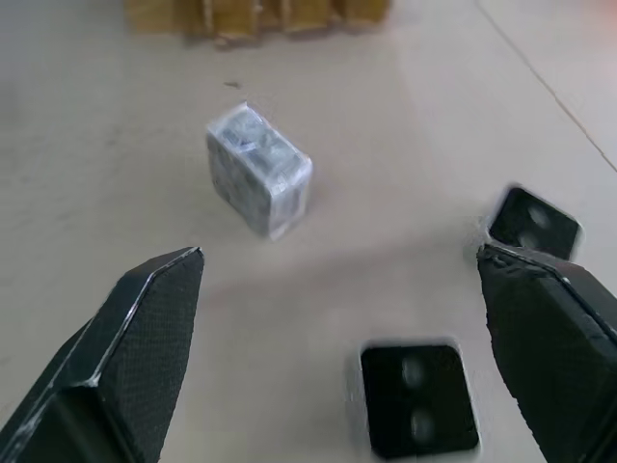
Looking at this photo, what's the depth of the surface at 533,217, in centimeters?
19.6 centimeters
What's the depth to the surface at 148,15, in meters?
0.228 meters
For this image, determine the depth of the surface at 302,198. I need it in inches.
7.2 inches
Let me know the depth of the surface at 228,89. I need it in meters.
0.234 meters
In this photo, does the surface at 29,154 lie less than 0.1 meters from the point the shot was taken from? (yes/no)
no
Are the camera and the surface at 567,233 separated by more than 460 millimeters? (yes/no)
no
